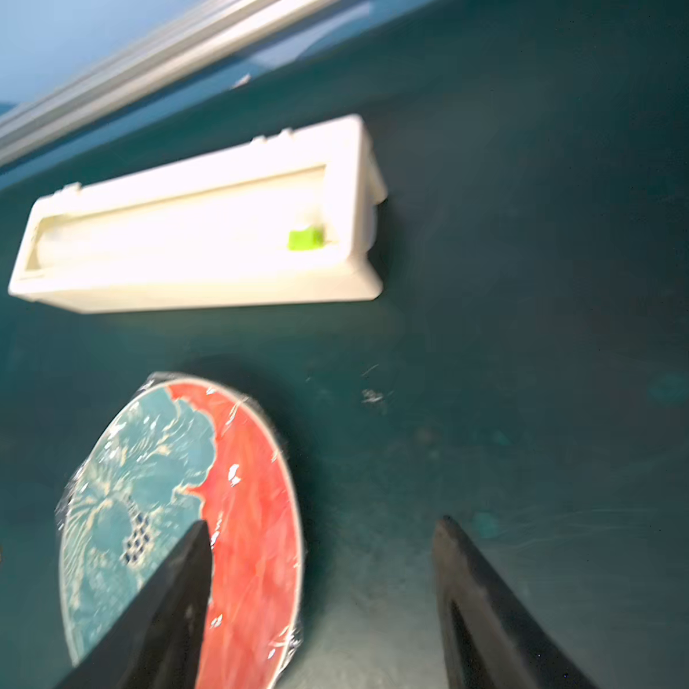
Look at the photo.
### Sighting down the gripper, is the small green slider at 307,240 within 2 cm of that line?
no

